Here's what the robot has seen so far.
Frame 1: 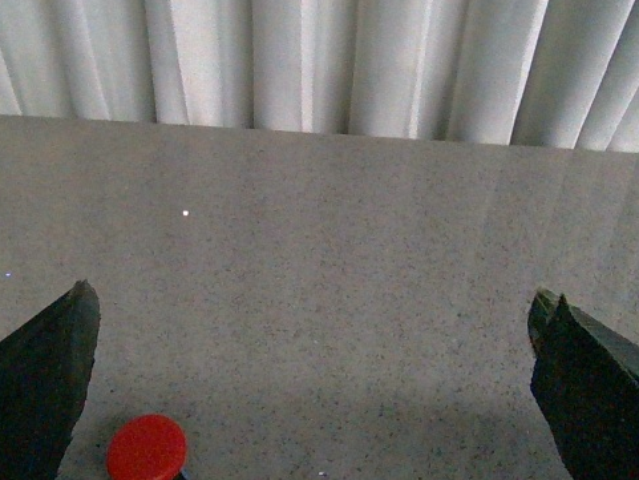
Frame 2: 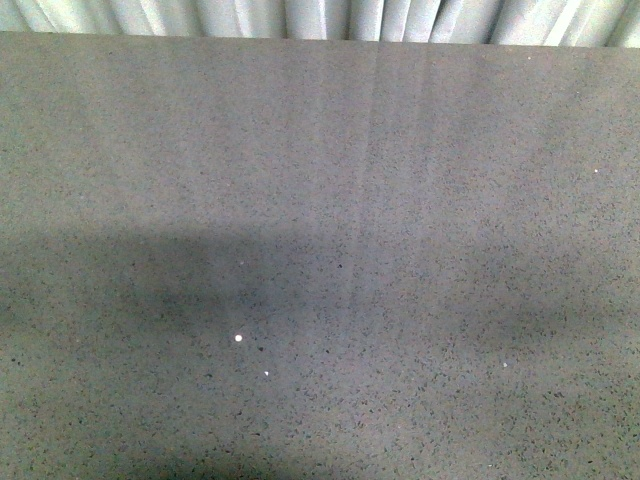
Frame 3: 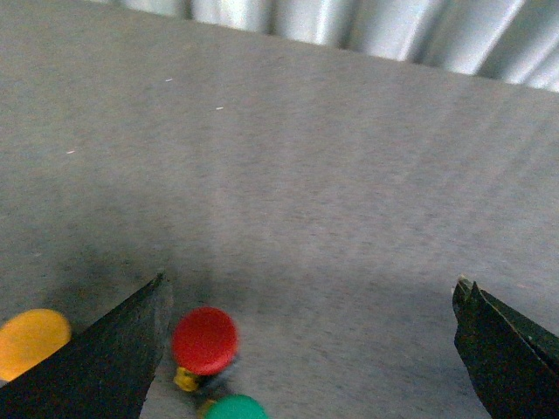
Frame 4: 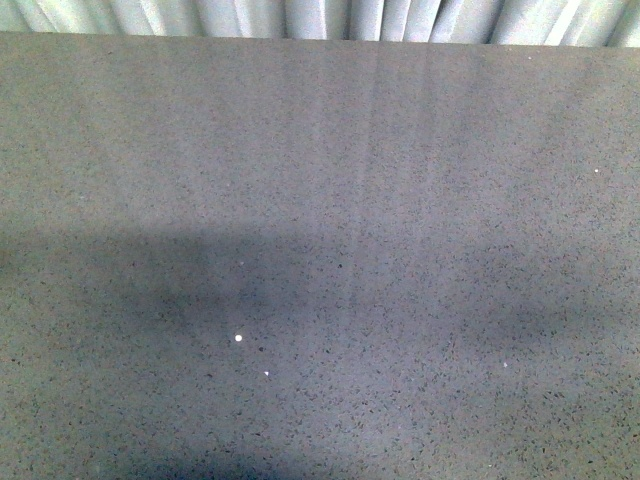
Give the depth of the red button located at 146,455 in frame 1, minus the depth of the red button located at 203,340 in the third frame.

5.6 cm

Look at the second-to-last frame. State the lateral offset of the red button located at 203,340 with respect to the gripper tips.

5.1 cm left

